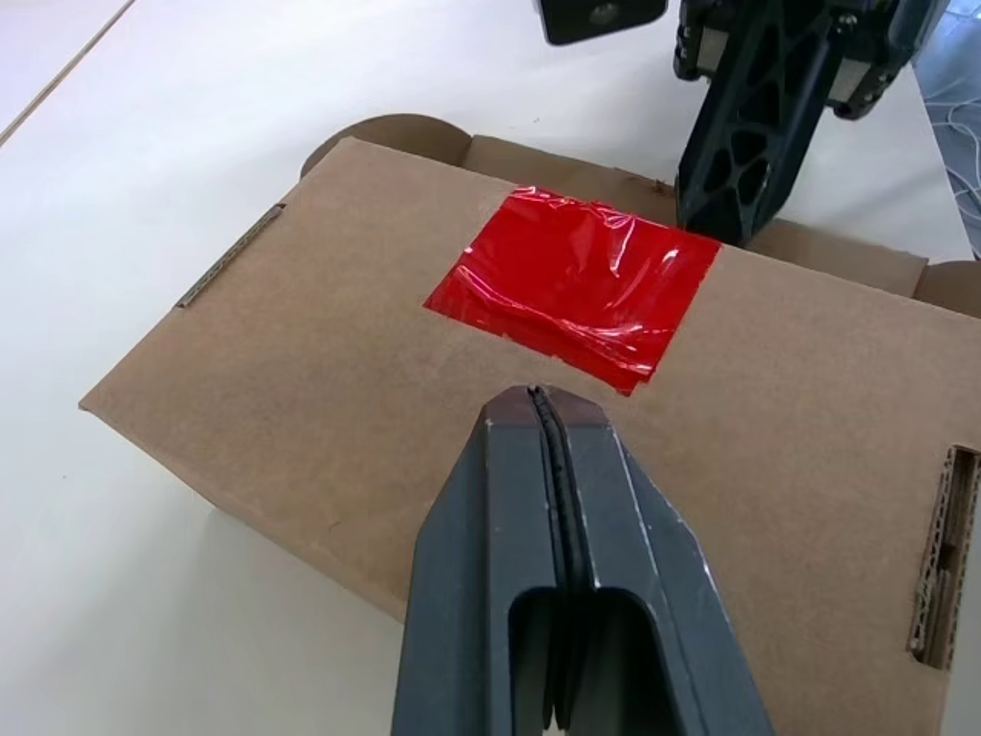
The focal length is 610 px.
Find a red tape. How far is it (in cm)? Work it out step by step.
Location: (577, 284)
Edges: (479, 234), (680, 322)
Size in the image = √((680 − 479)² + (322 − 234)²) = 219 px
Physical size ≈ 4.6 cm
Distance = focal length × physical size / size in the image = 610 × 4.6 / 219 = 12.8 cm
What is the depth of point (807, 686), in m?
0.08
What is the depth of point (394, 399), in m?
0.11
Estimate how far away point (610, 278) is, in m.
0.12
